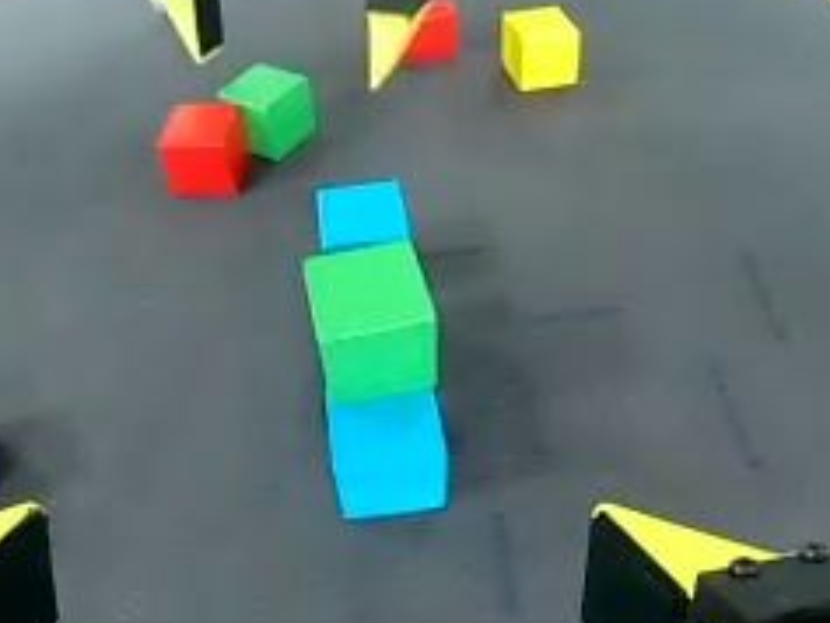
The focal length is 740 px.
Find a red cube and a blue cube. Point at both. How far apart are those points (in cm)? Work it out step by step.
Red cube: at (201, 141), depth: about 30.3 cm
Blue cube: at (386, 442), depth: about 19.0 cm
Gap across the image: about 12.0 cm
Depth gap = 30.3 - 19.0 = 11.3 cm
Distance = sqrt(gap across the image^2 + depth gap^2) = sqrt(12.0^2 + 11.3^2) = 16.5 cm
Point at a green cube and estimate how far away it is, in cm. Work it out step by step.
Position in the image: (372, 309)
Edges: (360, 251), (388, 392)
Apparent size = sqrt((388 - 360)^2 + (392 - 251)^2) = 144 px
Physical size: about 3.8 cm
Depth = focal length * physical size / apparent size = 740 * 3.8 / 144 = 19.5 cm
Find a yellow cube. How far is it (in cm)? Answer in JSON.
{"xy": [537, 36], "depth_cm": 33.4}
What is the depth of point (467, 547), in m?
0.196
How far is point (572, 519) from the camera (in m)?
0.197
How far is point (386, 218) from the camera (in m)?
0.254
